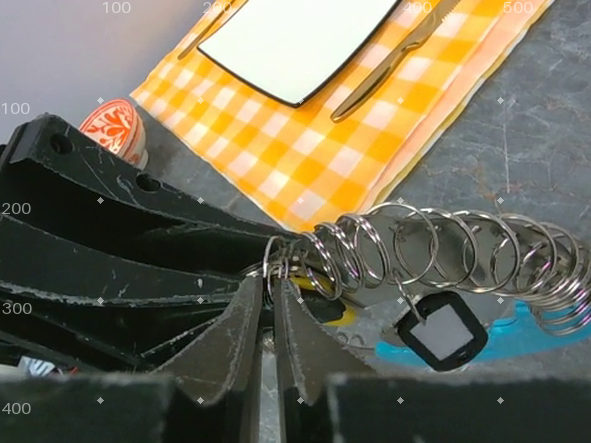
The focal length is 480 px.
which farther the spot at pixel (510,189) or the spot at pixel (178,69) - the spot at pixel (178,69)
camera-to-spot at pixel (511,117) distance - 37.4 centimetres
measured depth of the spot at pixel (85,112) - 68.8 centimetres
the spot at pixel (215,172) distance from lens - 51.4 centimetres
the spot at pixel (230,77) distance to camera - 57.0 centimetres
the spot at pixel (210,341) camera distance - 9.5 centimetres
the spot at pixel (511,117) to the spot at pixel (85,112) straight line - 57.1 centimetres
